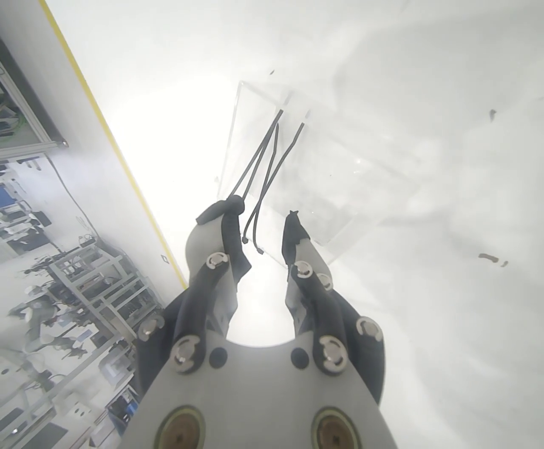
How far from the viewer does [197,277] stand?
0.282ft

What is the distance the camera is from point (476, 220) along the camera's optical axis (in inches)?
4.06

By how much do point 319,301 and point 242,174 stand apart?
0.13 metres

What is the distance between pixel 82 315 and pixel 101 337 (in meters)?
0.57

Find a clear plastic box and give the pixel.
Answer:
(366, 179)

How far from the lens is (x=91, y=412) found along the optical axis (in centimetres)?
378.5

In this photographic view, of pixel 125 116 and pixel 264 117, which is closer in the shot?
pixel 264 117

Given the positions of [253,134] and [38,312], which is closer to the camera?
[253,134]

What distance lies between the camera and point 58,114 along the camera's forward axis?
1934mm

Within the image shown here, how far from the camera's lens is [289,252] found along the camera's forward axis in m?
0.11

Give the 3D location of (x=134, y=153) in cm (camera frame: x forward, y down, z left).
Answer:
(26.4, -9.7, 17.7)

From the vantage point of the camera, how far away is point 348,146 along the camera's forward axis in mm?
120

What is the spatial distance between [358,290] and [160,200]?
287 millimetres

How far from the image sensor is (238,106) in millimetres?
147

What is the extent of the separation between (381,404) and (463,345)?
6.36 inches

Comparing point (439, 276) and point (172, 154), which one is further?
point (172, 154)

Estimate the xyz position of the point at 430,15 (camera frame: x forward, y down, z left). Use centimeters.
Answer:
(8.0, -8.7, -7.1)

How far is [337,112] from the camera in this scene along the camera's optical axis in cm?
11.4
